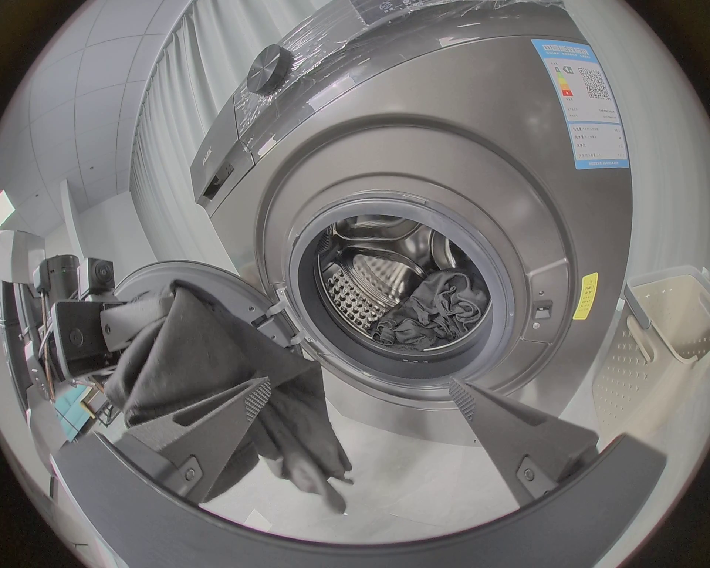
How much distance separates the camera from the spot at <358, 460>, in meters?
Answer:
0.449 m
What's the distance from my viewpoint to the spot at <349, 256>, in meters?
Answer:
0.621 m
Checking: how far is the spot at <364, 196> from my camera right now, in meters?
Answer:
0.184 m
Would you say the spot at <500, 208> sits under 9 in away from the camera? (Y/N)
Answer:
Y
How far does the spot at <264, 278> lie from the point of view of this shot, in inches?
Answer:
13.5 in
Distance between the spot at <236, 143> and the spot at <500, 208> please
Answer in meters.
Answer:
0.305 m
